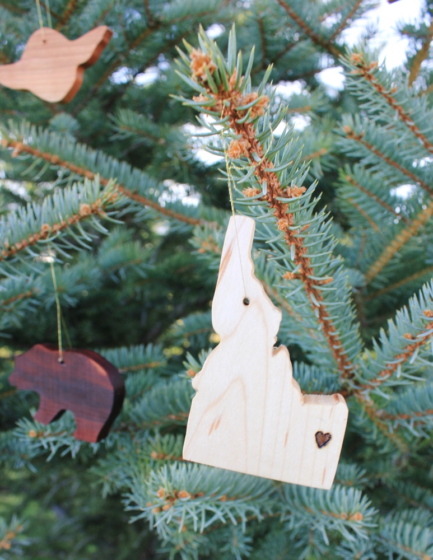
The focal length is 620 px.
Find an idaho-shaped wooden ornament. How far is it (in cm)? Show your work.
Pixel: (257, 388)
Endpoints: (230, 220), (282, 480)
Apparent size = √((282 − 230)² + (480 − 220)²) = 265 px
Physical size ≈ 10.4 cm
Distance from the camera = focal length × physical size ÷ apparent size = 620 × 10.4 ÷ 265 = 24.3 cm
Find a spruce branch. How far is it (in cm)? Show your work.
Pixel: (260, 166)
Endpoints: (201, 34), (350, 376)
Apparent size = √((350 − 201)² + (376 − 34)²) = 373 px
Physical size ≈ 12.2 cm
Distance from the camera = focal length × physical size ÷ apparent size = 620 × 12.2 ÷ 373 = 20.3 cm
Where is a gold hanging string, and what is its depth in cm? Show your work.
Pixel: (233, 205)
Endpoints: (223, 109), (246, 304)
Apparent size = √((246 − 223)² + (304 − 109)²) = 196 px
Physical size ≈ 7.4 cm
Distance from the camera = focal length × physical size ÷ apparent size = 620 × 7.4 ÷ 196 = 23.4 cm
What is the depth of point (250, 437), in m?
0.246
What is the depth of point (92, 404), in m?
0.303
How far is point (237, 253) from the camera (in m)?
0.243
